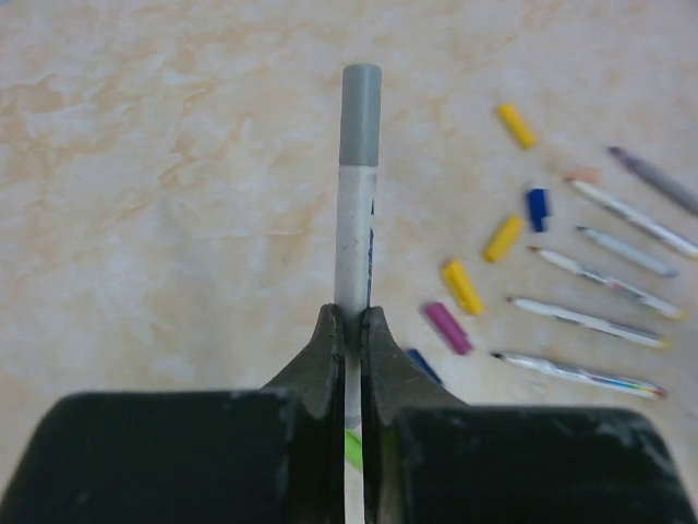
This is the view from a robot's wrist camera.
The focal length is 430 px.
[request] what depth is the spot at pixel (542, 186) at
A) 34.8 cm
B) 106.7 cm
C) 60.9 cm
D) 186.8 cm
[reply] A
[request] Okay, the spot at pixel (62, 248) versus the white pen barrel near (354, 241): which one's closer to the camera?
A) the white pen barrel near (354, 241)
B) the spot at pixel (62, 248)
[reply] A
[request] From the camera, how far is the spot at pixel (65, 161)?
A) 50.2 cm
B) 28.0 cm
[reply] B
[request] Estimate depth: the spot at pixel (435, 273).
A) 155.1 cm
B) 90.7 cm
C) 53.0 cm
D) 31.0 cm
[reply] D
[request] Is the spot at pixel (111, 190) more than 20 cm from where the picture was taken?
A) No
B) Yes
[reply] B
